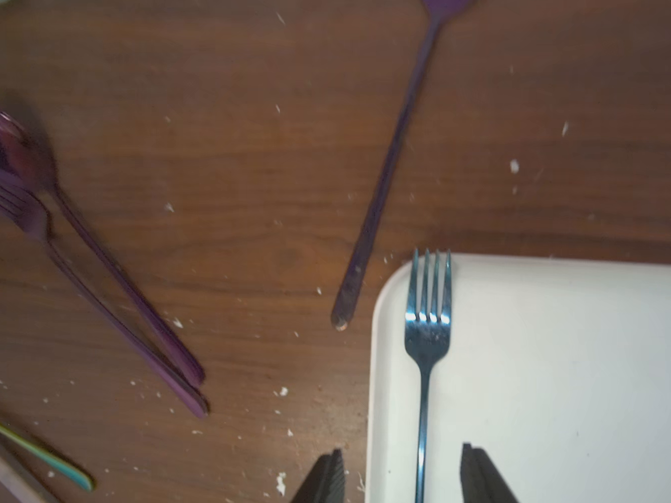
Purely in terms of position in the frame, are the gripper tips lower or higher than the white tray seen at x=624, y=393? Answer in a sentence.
The gripper tips are lower in the frame.
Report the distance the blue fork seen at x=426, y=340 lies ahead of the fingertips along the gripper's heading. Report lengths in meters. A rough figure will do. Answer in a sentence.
Moving straight along its axis, the tool tip reaches the level of the blue fork seen at x=426, y=340 after 0.08 m.
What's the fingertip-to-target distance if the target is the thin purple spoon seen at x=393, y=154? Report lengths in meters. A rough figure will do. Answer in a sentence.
The Euclidean distance from the gripper fingertips to the thin purple spoon seen at x=393, y=154 is 0.14 m.
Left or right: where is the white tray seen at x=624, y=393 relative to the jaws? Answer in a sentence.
With the gripper as reference, the white tray seen at x=624, y=393 sits to the right.
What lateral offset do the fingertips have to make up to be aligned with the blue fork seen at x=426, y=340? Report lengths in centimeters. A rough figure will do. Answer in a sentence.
The left/right gap between the gripper fingers and the blue fork seen at x=426, y=340 measures 2 cm to the right.
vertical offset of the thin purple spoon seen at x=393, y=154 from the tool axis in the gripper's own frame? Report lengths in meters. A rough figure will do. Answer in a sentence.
The up/down offset of the thin purple spoon seen at x=393, y=154 from the tool axis, in the gripper's frame, is 0.06 m up.
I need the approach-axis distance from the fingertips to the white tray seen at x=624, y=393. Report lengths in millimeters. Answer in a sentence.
The axial distance from the jaws to the white tray seen at x=624, y=393 is 61 mm.
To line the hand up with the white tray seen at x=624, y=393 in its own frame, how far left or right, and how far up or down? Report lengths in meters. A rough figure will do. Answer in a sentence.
The in-plane displacement from the gripper axis to the white tray seen at x=624, y=393 amounts to 0.12 m to the right and 0.03 m down.
